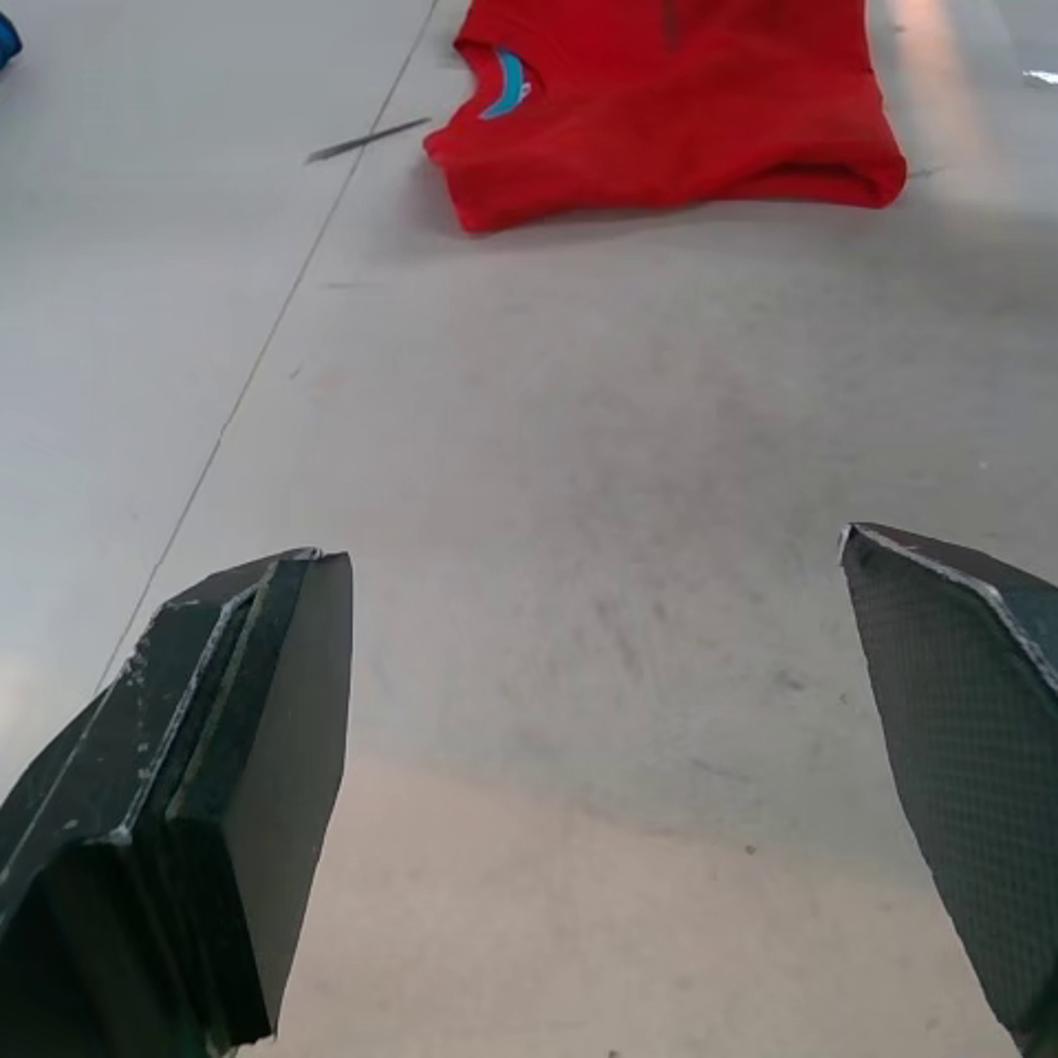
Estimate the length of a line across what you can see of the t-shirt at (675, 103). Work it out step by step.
Physical size ≈ 22.0 cm
Edges: (451, 118), (877, 90)
Size in the image = √((877 - 451)² + (118 - 90)²) = 427 px
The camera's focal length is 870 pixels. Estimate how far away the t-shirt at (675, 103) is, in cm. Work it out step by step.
Distance from the camera = focal length · physical size / size in the image = 870 · 22.0 / 427 = 44.8 cm
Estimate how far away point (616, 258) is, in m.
0.382
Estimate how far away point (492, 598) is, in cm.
27.7
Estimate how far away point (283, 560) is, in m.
0.081
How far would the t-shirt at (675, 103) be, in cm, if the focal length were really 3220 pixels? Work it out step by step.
Distance from the camera = focal length · physical size / size in the image = 3220 · 22.0 / 427 = 165.9 cm
